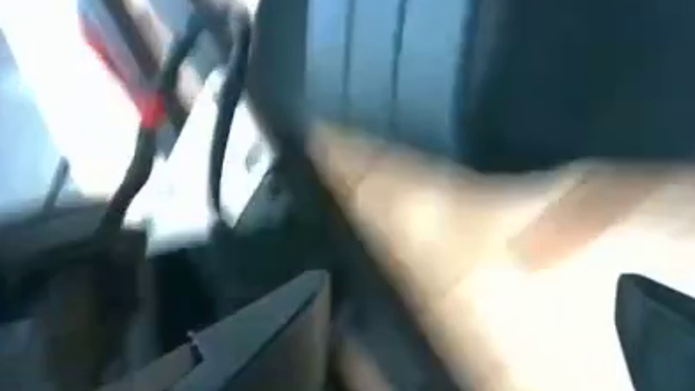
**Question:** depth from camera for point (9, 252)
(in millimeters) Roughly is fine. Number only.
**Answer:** 146

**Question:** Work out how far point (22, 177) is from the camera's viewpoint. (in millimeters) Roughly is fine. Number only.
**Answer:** 2951

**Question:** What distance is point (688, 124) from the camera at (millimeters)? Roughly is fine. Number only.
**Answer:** 128

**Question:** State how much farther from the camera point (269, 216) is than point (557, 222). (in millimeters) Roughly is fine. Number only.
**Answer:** 59

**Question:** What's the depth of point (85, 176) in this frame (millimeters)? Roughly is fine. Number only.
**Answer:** 362

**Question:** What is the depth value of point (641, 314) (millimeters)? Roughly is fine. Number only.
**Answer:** 90

